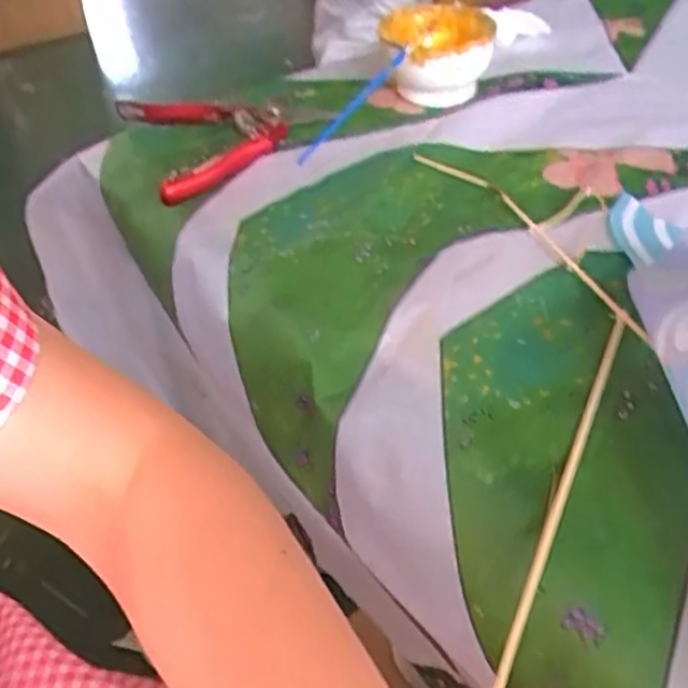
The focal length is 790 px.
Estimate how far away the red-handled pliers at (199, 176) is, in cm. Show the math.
Edges: (125, 120), (284, 121)
Physical size across the view ≈ 12.7 cm
Size in the image = √((284 − 125)² + (121 − 120)²) = 159 px
Depth = focal length × physical size ÷ size in the image = 790 × 12.7 ÷ 159 = 63.1 cm
